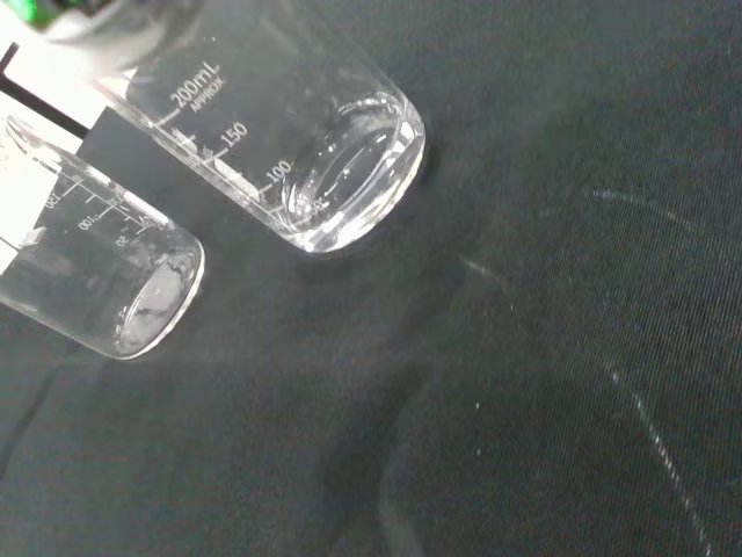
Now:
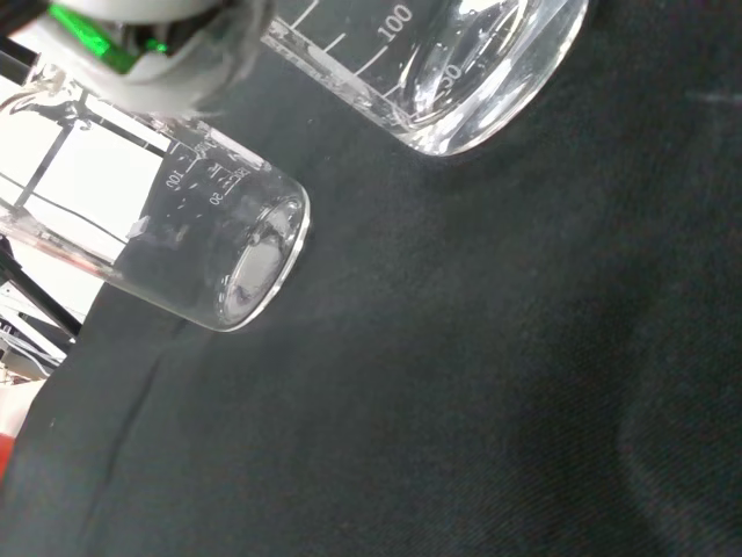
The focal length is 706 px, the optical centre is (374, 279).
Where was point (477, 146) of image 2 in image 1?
[335, 251]
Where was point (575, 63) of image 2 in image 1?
[404, 208]
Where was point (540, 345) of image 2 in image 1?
[349, 413]
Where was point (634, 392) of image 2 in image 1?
[393, 453]
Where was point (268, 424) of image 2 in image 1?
[153, 444]
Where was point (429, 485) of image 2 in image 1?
[266, 502]
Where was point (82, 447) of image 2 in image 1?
out of view
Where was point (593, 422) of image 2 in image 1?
[368, 470]
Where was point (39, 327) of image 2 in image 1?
out of view
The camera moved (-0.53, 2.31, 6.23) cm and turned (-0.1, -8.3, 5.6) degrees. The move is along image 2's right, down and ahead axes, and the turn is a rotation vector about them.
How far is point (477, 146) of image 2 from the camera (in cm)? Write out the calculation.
In image 1: (335, 251)
Lens distortion: small
Without the rotation = (335, 251) rotated by (0.1, 8.3, -5.6) degrees = (435, 249)
Shift in y = 249 - 146 = 103 px
Pixels from centre = 249 - 279 = -30 px
Depth = (focal length · move down - pixels from centre · move ahead) / shift = (706 · 2.31 - (-30) · 6.23) / 103 = (1630.86 - (-186.9)) / 103 = 1817.76 / 103 = 17.6 cm
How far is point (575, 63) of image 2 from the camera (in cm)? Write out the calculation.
In image 1: (404, 208)
Lens distortion: small
Without the rotation = (404, 208) rotated by (0.1, 8.3, -5.6) degrees = (500, 198)
Shift in y = 198 - 63 = 135 px
Pixels from centre = 198 - 279 = -81 px
Depth = (focal length · move down - pixels from centre · move ahead) / shift = (706 · 2.31 - (-81) · 6.23) / 135 = (1630.86 - (-504.63)) / 135 = 2135.49 / 135 = 15.8 cm
